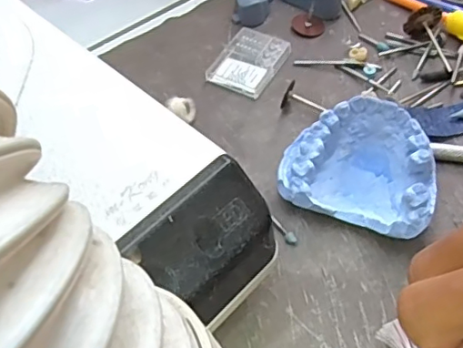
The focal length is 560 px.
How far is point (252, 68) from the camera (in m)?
0.326
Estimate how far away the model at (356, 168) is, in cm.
25.9
